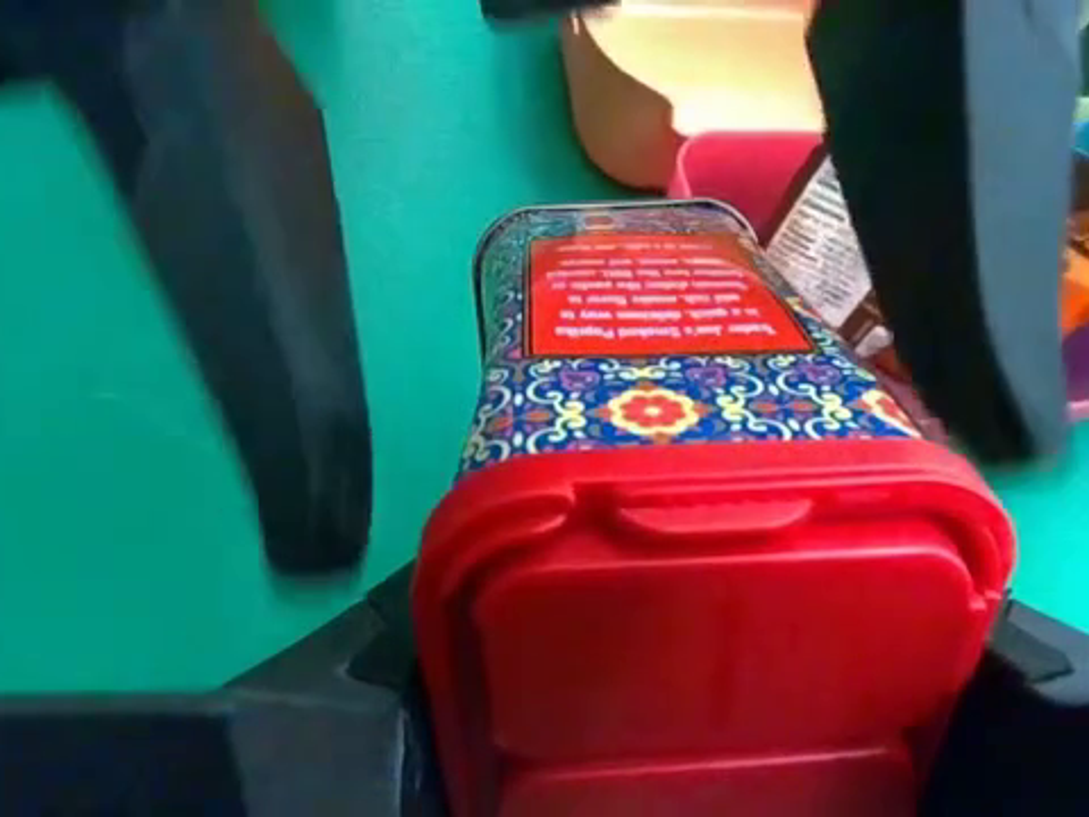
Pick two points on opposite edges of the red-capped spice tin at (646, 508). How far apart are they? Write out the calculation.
Real span ≈ 4.3 cm
Edges: (436, 508), (1001, 508)
Apparent span = 1001 − 436 = 565 px
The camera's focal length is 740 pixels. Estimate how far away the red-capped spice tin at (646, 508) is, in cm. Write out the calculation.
Distance from the camera = focal length × real span ÷ apparent span = 740 × 4.3 ÷ 565 = 5.6 cm
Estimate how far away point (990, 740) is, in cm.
6.4
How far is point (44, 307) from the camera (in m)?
0.278
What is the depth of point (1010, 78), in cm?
6.6
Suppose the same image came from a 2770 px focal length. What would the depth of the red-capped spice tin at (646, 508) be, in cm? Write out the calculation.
Distance from the camera = focal length × real span ÷ apparent span = 2770 × 4.3 ÷ 565 = 21.1 cm
